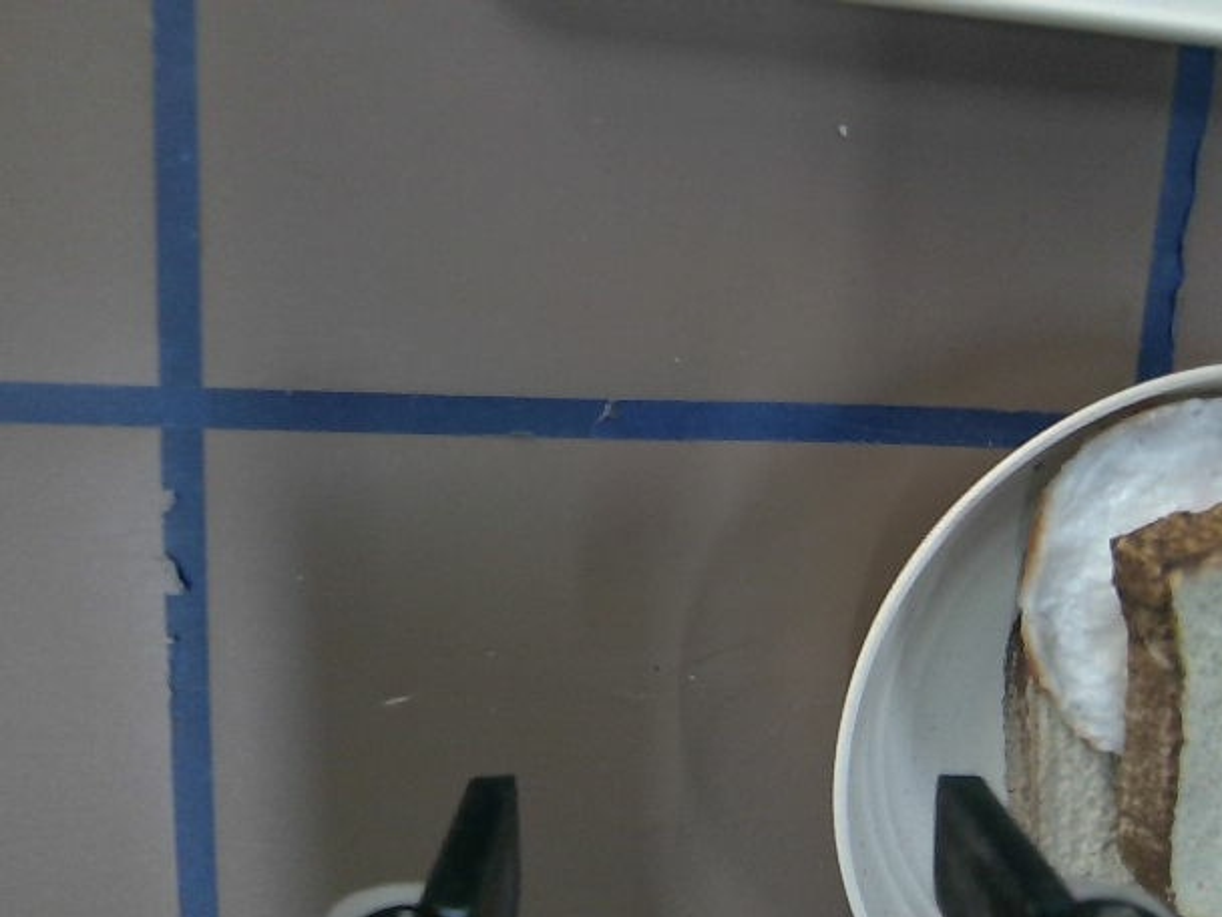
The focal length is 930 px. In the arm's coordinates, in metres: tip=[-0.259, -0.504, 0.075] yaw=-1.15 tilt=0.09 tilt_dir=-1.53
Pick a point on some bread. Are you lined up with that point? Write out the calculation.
Bread: at (1198, 578)
Spot straight below the gripper: (671, 660)
Offset right in the image ≈ 0.103 m
Offset up in the image ≈ 0.033 m
Image right, in the arm's axes = (cos(yaw), sin(yaw)) = (cos(-1.15), sin(-1.15)) = (0.408, -0.913)
Image up, in the arm's axes = (-sin(yaw), cos(yaw)) = (0.913, 0.408)
Move = offset right * image right + offset up * image up = 0.103 * (0.408, -0.913) + 0.033 * (0.913, 0.408) = (0.072, -0.081) m
Goal = tip + move = (-0.259, -0.504) + (0.072, -0.081) = (-0.187, -0.585) m
Distance to move = sqrt(0.072^2 + (-0.081)^2) = 0.108 m
Lined up (within 0.02 m)? 0.108 >= 0.02, so no
